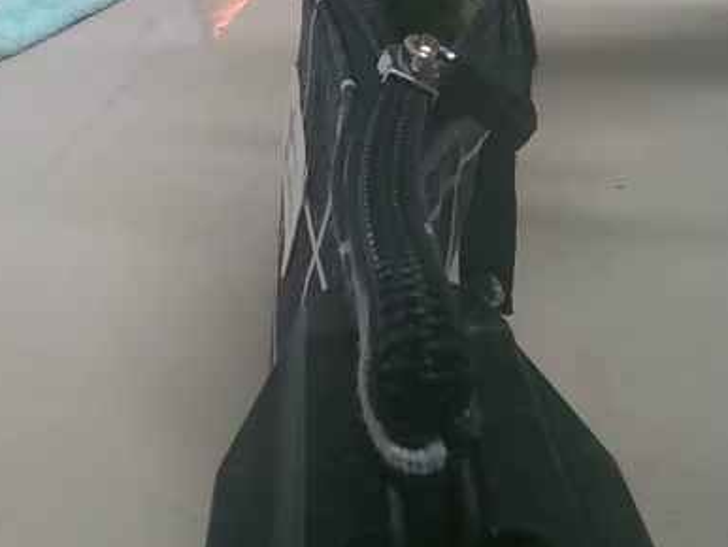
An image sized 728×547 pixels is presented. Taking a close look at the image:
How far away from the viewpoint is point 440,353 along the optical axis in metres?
0.063

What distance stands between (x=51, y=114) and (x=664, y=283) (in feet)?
1.108

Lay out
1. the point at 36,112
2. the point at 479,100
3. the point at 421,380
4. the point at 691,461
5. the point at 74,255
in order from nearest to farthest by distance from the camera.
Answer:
the point at 421,380 → the point at 479,100 → the point at 691,461 → the point at 74,255 → the point at 36,112

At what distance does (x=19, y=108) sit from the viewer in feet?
1.388

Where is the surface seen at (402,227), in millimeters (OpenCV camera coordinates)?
(4, -5, 72)

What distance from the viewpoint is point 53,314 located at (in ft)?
0.872

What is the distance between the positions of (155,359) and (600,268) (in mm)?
145

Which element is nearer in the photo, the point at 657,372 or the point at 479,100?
the point at 479,100

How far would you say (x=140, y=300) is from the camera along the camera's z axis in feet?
0.862

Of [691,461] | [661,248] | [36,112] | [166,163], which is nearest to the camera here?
[691,461]

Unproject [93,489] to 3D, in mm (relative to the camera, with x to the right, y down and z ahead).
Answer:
(-76, 60, 202)

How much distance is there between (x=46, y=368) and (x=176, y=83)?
0.711ft

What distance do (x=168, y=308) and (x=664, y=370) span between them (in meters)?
0.159

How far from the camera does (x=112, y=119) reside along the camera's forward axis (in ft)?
1.274

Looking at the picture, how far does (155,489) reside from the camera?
0.199m

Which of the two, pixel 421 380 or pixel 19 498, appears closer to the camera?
pixel 421 380

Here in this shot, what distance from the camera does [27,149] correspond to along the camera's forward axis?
1.238ft

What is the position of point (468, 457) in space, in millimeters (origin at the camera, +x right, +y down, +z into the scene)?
(9, 15, 63)

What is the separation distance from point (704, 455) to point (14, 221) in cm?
28.6

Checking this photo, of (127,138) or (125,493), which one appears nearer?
(125,493)

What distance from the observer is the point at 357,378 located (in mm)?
68

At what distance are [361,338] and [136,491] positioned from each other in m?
0.155

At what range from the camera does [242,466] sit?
0.211ft
